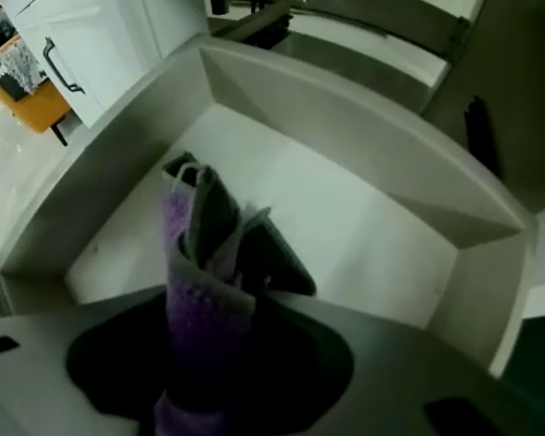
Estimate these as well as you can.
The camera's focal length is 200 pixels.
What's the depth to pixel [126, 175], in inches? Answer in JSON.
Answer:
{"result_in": 4.7}
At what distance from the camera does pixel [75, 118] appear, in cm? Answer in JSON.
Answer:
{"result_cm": 71.4}
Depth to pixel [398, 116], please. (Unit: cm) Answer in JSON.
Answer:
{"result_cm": 9.1}
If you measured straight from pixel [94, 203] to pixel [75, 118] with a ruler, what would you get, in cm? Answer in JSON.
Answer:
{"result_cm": 127.5}
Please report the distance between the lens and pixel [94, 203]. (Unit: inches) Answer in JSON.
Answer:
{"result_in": 4.2}
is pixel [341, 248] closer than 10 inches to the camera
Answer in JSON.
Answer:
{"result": true}
